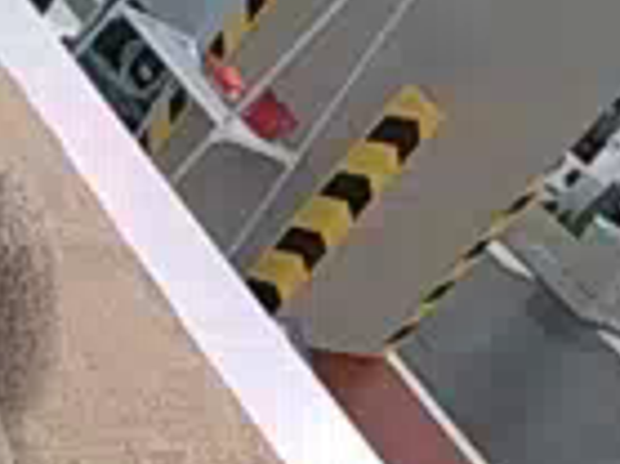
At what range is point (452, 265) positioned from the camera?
3.023 m

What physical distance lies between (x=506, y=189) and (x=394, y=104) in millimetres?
648

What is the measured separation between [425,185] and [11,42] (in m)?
2.006

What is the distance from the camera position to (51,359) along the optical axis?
35.9cm

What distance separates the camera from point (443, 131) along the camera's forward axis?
2495mm

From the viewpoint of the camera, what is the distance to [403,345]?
3.522 meters

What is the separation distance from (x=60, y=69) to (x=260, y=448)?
38.5cm

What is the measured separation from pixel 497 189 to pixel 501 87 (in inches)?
17.30

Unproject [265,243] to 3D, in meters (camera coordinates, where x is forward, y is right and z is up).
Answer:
(2.553, -0.118, -0.029)

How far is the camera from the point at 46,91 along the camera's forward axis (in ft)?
2.098

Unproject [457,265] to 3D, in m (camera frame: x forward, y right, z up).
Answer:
(3.039, 0.460, -0.105)

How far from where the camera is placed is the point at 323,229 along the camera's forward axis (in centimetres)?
249.7

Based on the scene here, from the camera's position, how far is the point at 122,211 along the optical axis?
55.8cm

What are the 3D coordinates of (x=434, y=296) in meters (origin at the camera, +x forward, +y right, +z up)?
(3.121, 0.401, -0.208)

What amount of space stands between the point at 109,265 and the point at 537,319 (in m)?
5.415

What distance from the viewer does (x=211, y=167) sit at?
270.5 cm

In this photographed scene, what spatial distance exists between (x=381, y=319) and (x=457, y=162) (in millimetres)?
611

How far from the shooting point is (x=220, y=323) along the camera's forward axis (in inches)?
20.72
